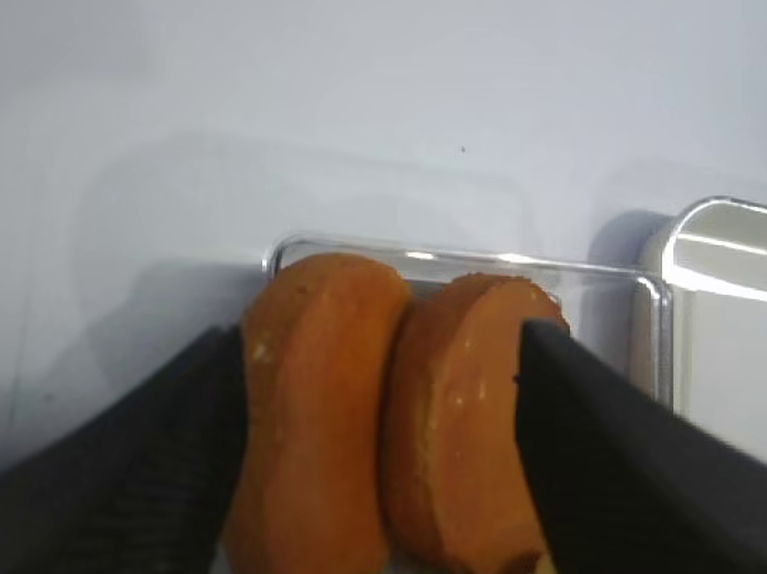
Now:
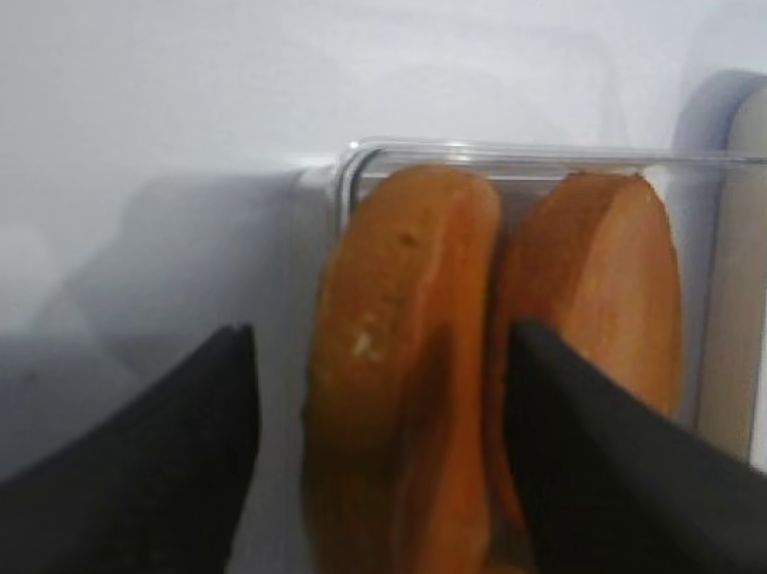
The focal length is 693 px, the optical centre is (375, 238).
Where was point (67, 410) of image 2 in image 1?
[73, 428]
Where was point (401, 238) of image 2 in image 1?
[300, 289]
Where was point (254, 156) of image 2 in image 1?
[234, 250]
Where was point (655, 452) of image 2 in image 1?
on the gripper
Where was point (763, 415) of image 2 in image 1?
hidden
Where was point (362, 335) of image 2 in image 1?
[260, 345]
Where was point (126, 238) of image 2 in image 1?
[134, 303]
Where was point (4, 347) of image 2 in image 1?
[36, 375]
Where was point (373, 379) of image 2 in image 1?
[263, 374]
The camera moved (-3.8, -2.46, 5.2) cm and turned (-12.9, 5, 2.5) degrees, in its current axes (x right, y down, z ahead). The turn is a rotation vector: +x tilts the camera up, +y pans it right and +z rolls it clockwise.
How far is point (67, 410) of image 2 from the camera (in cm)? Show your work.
Match in image 1: (73, 428)
Lens distortion: small
Without the rotation = (73, 428) rotated by (12.9, -5, -2.5) degrees = (16, 286)
Shift in y = 286 − 410 = -124 px
Pixels from centre = 286 − 238 = 48 px
Depth = (focal length × move down − pixels from centre × move ahead) ÷ shift = (693 × (-2.46) − 48 × 5.2) ÷ (-124) = (-1704.78 − 249.6) ÷ (-124) = -1954.38 ÷ (-124) = 15.8 cm
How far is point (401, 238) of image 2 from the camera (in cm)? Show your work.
Match in image 1: (300, 289)
Lens distortion: small
Without the rotation = (300, 289) rotated by (12.9, -5, -2.5) degrees = (236, 136)
Shift in x = 236 − 401 = -165 px
Pixels from centre = 236 − 375 = -139 px
Depth = (focal length × move right − pixels from centre × move ahead) ÷ shift = (693 × (-3.8) − (-139) × 5.2) ÷ (-165) = (-2633.4 − (-722.8)) ÷ (-165) = -1910.6 ÷ (-165) = 11.6 cm
